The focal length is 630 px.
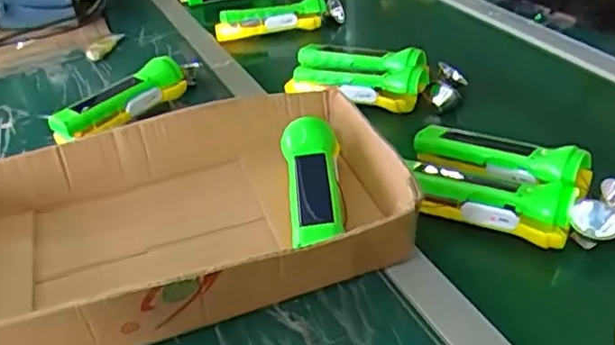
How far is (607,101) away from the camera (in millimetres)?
1297

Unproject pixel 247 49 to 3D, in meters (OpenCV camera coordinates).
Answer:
(-0.095, -0.196, 0.988)

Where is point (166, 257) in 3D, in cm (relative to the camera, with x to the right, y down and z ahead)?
(-12.4, 7.4, 54.9)

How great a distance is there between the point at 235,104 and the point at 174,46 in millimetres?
335

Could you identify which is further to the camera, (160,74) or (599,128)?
(599,128)

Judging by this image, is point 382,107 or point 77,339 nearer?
point 77,339

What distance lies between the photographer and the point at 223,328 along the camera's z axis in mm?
475

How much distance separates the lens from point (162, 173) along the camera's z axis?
615 mm

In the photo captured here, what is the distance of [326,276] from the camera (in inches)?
19.42

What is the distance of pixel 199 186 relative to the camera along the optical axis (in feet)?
2.129

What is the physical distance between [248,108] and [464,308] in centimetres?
29.2

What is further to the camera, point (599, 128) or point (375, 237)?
point (599, 128)

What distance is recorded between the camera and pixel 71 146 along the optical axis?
56.7cm

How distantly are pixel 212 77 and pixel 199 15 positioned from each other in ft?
0.871

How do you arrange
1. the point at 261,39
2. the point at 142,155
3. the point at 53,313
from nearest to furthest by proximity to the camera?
the point at 53,313
the point at 142,155
the point at 261,39

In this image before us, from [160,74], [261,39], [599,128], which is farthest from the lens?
[599,128]

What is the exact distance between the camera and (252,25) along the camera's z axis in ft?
3.166

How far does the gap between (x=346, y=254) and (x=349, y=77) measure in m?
0.342

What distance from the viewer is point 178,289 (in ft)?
1.405

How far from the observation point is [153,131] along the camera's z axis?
23.68 inches

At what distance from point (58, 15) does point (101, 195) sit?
469 mm

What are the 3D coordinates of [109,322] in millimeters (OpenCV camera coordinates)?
(-134, 102, 425)

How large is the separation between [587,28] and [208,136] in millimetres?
654
